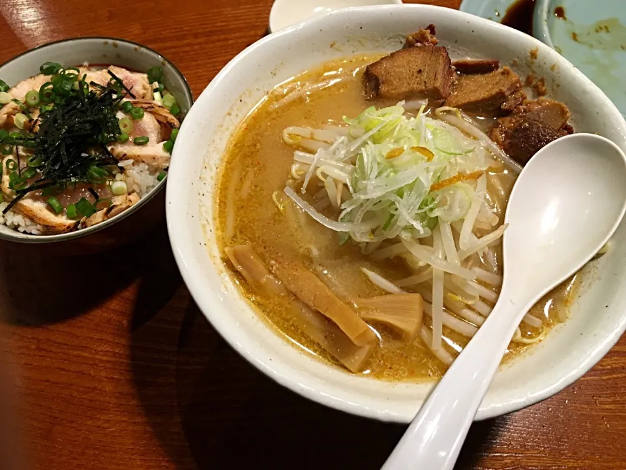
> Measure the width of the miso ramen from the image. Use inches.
6.8in.
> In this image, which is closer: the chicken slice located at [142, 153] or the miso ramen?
The miso ramen.
